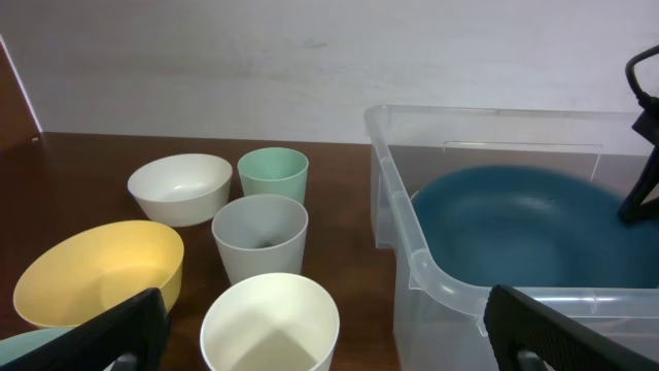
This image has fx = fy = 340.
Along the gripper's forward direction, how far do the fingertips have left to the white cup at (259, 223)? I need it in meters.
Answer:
Only counting the approach direction, the white cup at (259, 223) is forward of the fingertip plane by 0.194 m.
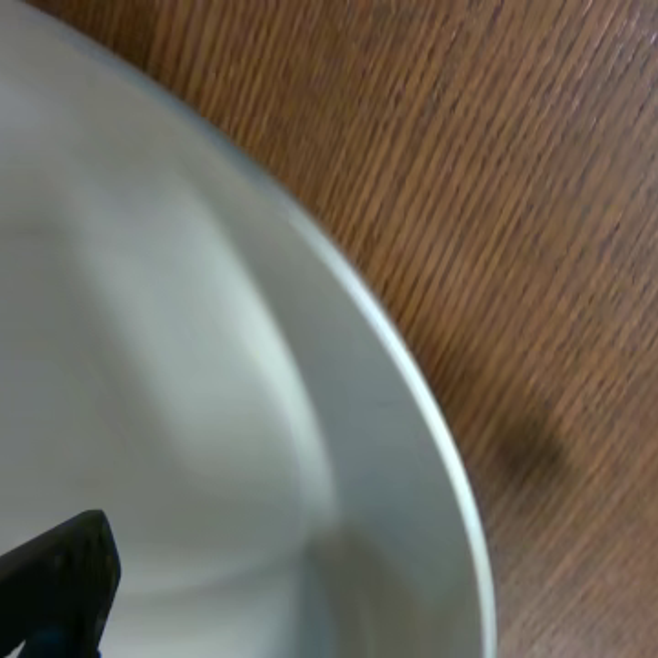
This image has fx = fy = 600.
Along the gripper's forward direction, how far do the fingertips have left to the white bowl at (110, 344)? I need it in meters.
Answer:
Only counting the approach direction, the white bowl at (110, 344) is forward of the fingertip plane by 0.050 m.
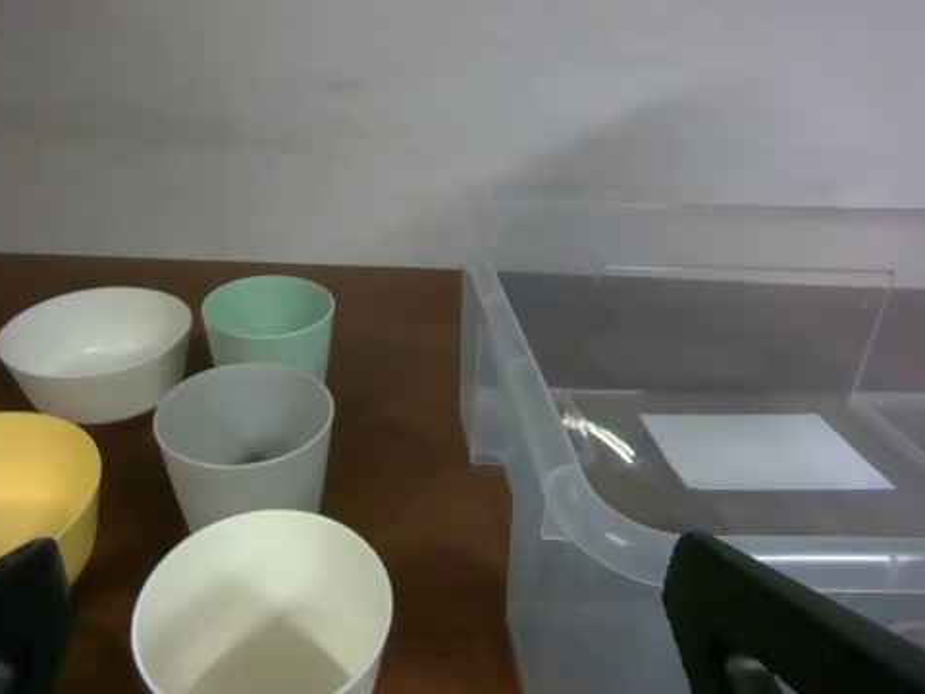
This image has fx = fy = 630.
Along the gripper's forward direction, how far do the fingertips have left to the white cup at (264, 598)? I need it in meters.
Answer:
Only counting the approach direction, the white cup at (264, 598) is forward of the fingertip plane by 0.096 m.
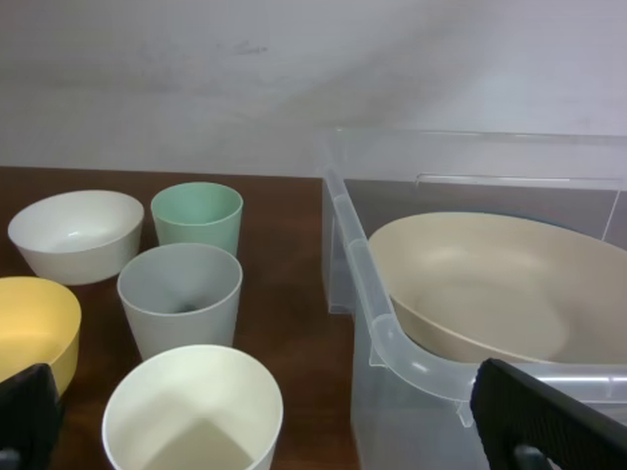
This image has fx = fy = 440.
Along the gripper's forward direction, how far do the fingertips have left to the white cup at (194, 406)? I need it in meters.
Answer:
Only counting the approach direction, the white cup at (194, 406) is forward of the fingertip plane by 0.096 m.
